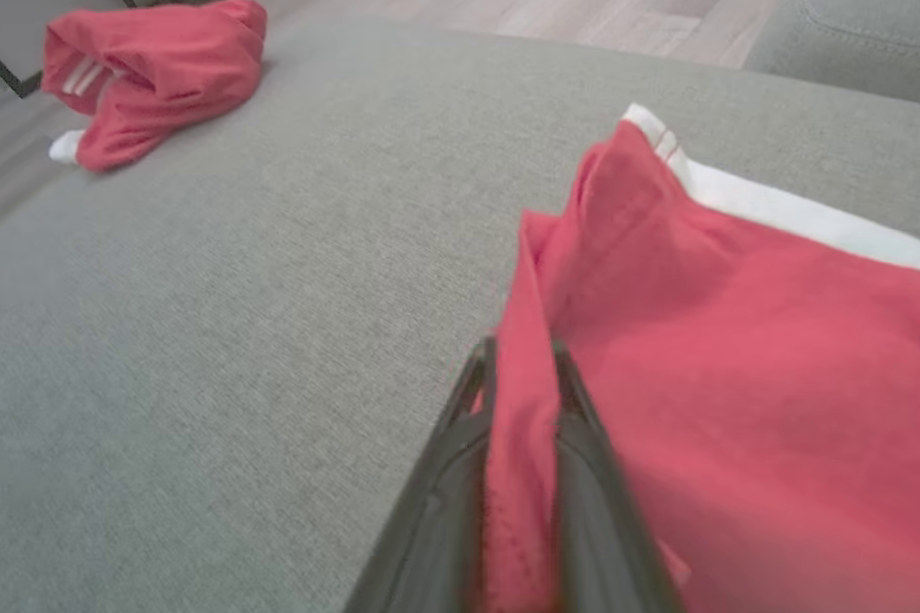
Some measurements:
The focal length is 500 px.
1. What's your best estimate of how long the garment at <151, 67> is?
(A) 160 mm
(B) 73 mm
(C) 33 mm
A
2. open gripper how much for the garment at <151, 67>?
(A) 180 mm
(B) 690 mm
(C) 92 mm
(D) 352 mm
C
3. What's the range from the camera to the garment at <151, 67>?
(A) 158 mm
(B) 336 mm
B
